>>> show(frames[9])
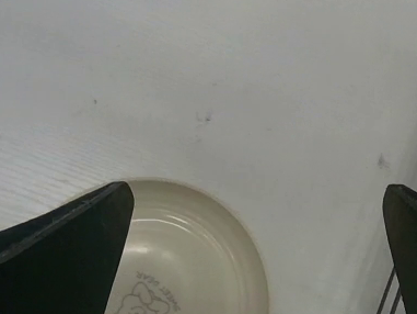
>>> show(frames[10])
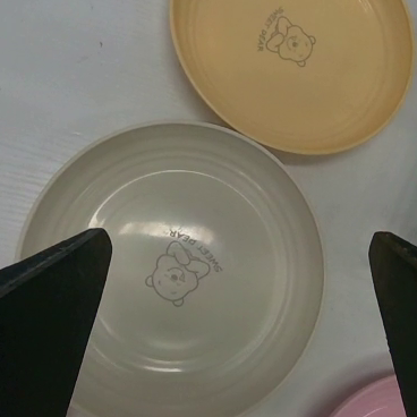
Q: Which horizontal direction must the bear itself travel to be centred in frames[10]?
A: Left.
